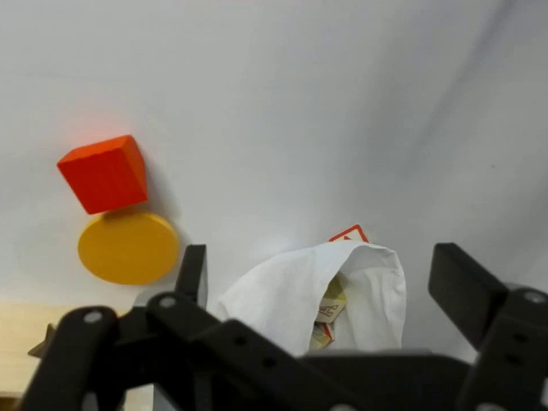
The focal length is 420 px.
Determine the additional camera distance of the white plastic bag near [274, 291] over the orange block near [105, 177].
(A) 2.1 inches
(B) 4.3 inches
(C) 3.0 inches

A

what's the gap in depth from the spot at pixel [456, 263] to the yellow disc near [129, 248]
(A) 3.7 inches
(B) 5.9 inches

B

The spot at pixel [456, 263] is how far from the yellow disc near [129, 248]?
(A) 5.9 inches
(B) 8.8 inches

B

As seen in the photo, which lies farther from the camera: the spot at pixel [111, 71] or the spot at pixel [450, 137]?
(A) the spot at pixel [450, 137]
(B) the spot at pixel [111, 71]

A

